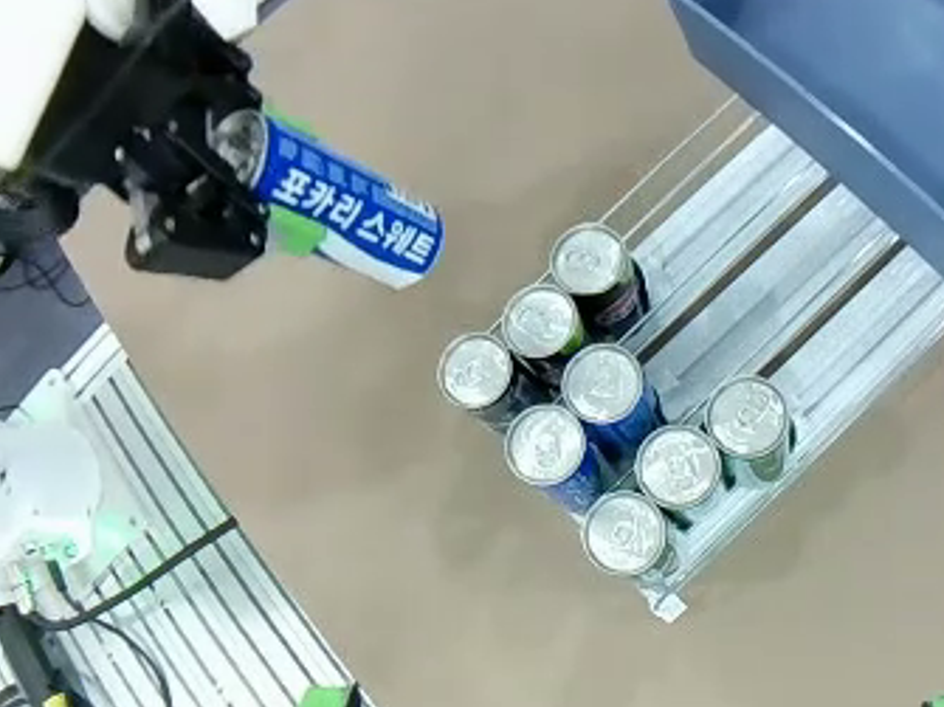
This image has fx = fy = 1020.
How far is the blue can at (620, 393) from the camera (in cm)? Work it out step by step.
Physical size ≈ 4.7 cm
Opposite edges: (583, 421), (644, 376)
Apparent size = sqrt((644 - 583)^2 + (421 - 376)^2) = 76 px
Depth = focal length * physical size / apparent size = 1020 * 4.7 / 76 = 63.1 cm
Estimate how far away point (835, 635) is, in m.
0.720
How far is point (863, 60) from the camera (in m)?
0.558
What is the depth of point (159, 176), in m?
0.371
